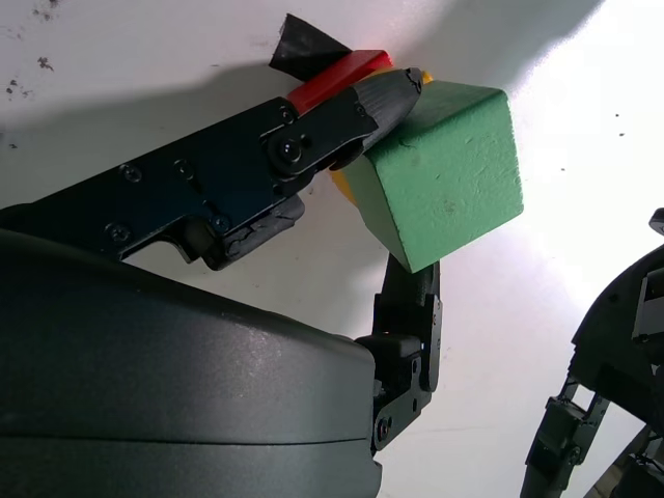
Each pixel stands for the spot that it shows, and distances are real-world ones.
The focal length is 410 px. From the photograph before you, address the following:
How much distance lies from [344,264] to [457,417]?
0.24 m

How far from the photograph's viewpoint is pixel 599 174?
346 millimetres

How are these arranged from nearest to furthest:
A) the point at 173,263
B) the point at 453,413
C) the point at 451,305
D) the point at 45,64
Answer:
the point at 45,64
the point at 173,263
the point at 451,305
the point at 453,413

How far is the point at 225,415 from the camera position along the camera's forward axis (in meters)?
0.06

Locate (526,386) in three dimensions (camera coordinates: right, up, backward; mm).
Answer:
(205, -151, -448)

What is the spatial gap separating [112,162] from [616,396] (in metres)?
0.30

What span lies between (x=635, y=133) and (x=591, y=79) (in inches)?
2.97

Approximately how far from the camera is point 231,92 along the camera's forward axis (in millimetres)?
228

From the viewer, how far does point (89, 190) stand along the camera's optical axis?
0.227 ft

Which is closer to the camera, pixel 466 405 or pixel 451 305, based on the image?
pixel 451 305

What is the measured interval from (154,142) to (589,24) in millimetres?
299

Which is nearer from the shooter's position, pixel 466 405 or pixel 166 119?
pixel 166 119

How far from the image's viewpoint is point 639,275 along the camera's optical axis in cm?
22.3

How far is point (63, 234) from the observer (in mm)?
66

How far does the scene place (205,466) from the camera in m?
0.06

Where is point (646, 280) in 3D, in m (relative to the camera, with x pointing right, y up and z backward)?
(0.161, -0.016, -0.213)

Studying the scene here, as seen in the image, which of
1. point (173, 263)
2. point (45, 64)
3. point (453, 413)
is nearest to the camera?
point (45, 64)

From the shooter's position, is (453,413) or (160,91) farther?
(453,413)

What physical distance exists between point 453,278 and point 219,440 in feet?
1.00

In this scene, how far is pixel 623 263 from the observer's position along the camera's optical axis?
407mm

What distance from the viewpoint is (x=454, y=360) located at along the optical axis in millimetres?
394

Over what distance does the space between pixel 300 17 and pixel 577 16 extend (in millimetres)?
194

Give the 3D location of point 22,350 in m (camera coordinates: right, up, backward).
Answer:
(-0.037, -0.012, -0.046)
